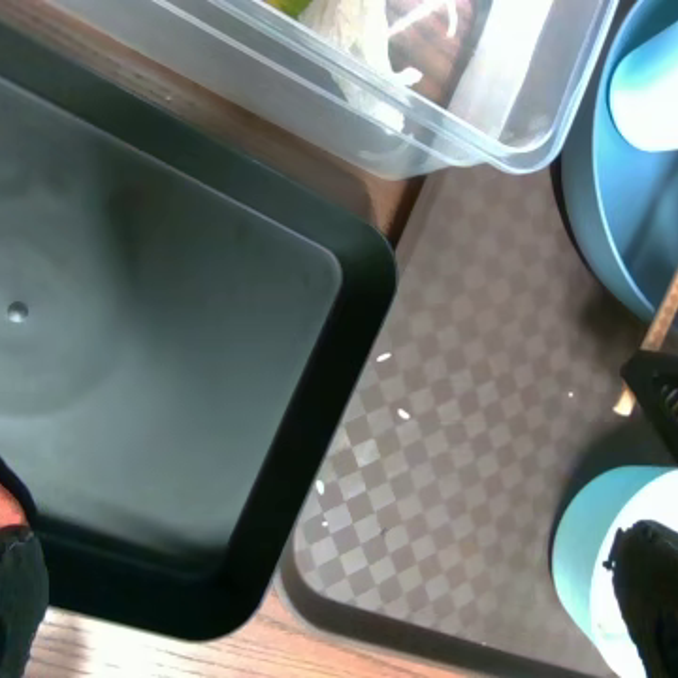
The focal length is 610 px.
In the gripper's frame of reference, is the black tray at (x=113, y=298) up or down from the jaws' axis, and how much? Down 2.7 cm.
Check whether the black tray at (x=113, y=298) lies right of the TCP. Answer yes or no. No.
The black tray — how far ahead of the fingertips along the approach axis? 17.2 cm.
